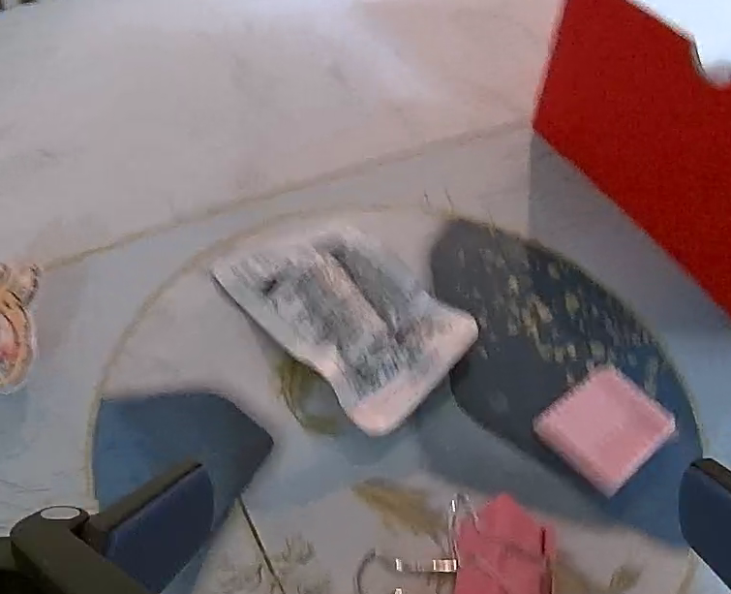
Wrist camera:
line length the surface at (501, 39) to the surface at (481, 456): 34 cm
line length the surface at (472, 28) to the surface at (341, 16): 10 cm
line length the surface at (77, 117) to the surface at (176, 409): 22 cm
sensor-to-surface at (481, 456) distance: 27 cm
